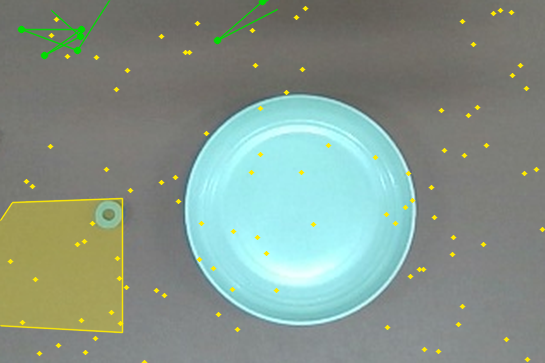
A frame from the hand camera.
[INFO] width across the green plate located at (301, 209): 7.8 in
